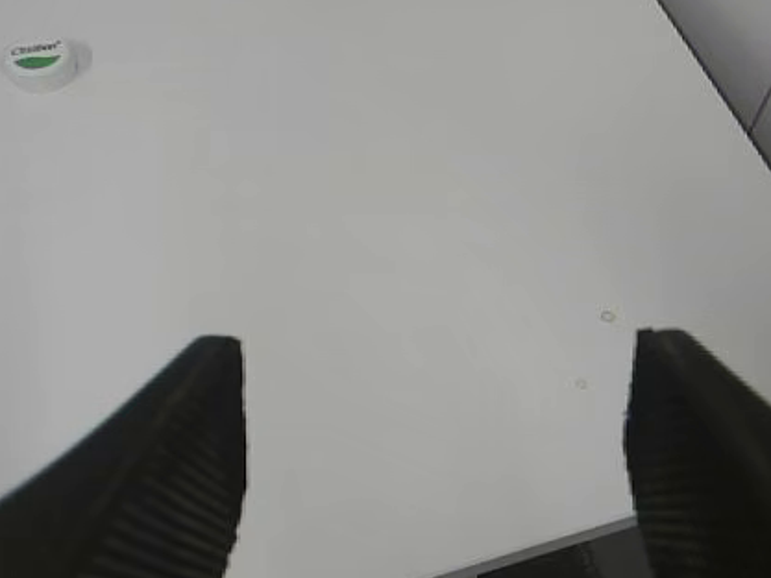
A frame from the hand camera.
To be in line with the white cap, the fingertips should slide 194 mm left.
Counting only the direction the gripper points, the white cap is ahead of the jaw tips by 346 mm.
